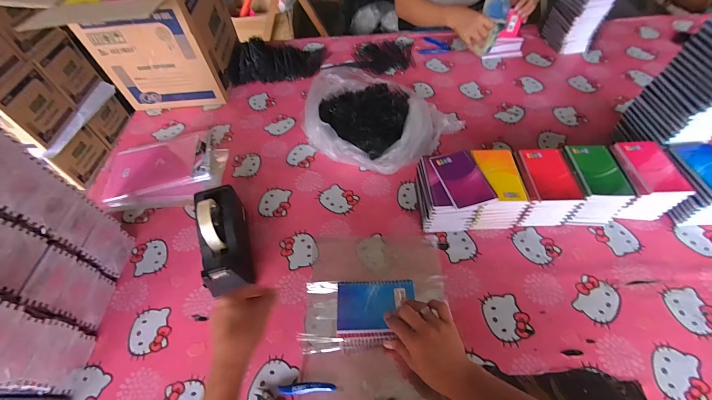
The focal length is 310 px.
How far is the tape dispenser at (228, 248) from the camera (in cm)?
60.6
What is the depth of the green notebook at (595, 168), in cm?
61.5
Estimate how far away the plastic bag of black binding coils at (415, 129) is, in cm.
80.4
